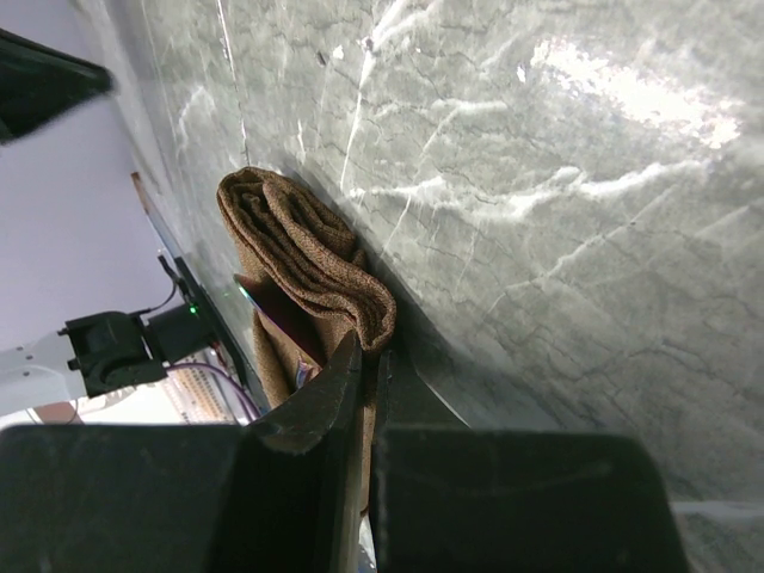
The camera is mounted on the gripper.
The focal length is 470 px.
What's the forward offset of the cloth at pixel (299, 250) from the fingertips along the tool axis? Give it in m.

roughly 0.025 m

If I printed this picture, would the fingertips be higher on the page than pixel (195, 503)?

yes

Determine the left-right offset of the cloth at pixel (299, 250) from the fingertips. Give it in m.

left 0.025 m

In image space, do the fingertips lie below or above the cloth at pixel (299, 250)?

below

